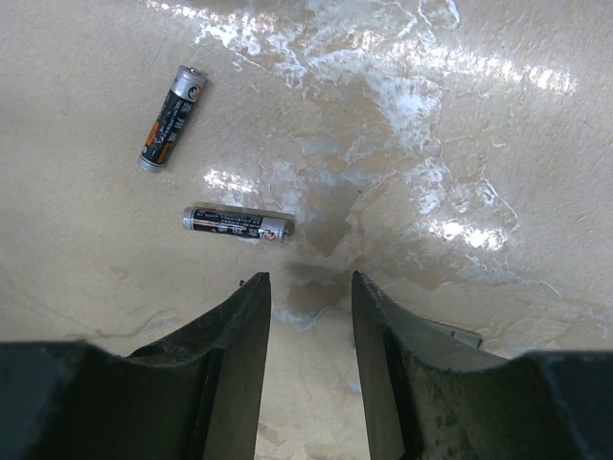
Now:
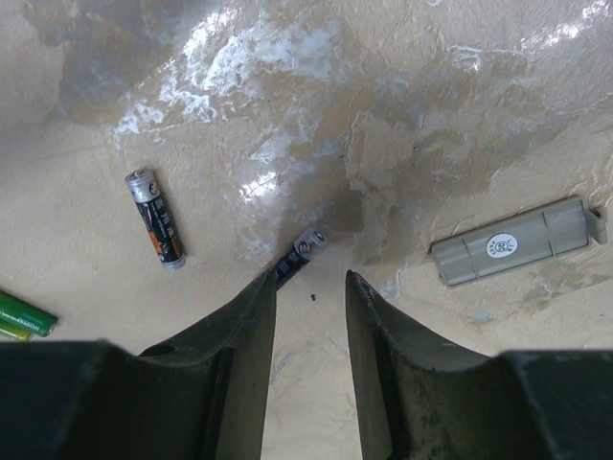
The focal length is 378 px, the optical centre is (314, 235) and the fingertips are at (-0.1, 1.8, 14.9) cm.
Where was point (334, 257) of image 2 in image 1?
[288, 262]
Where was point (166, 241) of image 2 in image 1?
[161, 140]
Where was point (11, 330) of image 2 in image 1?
out of view
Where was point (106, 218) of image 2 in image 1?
[124, 83]
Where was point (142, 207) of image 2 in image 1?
[170, 97]
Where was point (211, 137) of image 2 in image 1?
[280, 99]
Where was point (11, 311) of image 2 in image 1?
out of view
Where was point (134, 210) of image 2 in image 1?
[159, 97]
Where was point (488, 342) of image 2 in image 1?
[343, 412]
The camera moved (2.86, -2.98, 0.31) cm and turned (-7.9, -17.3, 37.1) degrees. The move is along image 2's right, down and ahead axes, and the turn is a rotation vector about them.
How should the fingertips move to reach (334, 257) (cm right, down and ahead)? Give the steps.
Match in image 1: (288, 262)
Lens distortion: small
Corrected for the turn = (288, 262) rotated by (7.9, 17.3, -37.1) degrees = (402, 187)
Parallax in y = 187 - 257 = -70 px
Pixels from centre = 187 - 235 = -48 px
Depth = (focal length * move down - pixels from centre * move ahead) / parallax = (378 * (-2.98) - (-48) * 0.31) / (-70) = (-1126.44 - (-14.88)) / (-70) = -1111.56 / (-70) = 15.9 cm
Right of the camera = (x - centre x) * depth / focal length = (334 - 314) * 15.9 / 378 = 0.8 cm
Down from the camera = (y - centre y) * depth / focal length = (257 - 235) * 15.9 / 378 = 0.9 cm
From the fingertips = (right, down, depth) - fingertips = (0.8, 0.9, 15.9) - (-0.1, 1.8, 14.9) = (0.9, -0.9, 1.0) cm
Between the fingers? maybe
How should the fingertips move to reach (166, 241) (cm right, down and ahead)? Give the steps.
Match in image 1: (161, 140)
Lens distortion: small
Corrected for the turn = (161, 140) rotated by (7.9, 17.3, -37.1) degrees = (234, 169)
Parallax in y = 169 - 241 = -72 px
Pixels from centre = 169 - 235 = -66 px
Depth = (focal length * move down - pixels from centre * move ahead) / parallax = (378 * (-2.98) - (-66) * 0.31) / (-72) = (-1126.44 - (-20.46)) / (-72) = -1105.98 / (-72) = 15.4 cm
Right of the camera = (x - centre x) * depth / focal length = (166 - 314) * 15.4 / 378 = -6.0 cm
Down from the camera = (y - centre y) * depth / focal length = (241 - 235) * 15.4 / 378 = 0.2 cm
From the fingertips = (right, down, depth) - fingertips = (-6.0, 0.2, 15.4) - (-0.1, 1.8, 14.9) = (-5.9, -1.6, 0.5) cm
Between the fingers? no
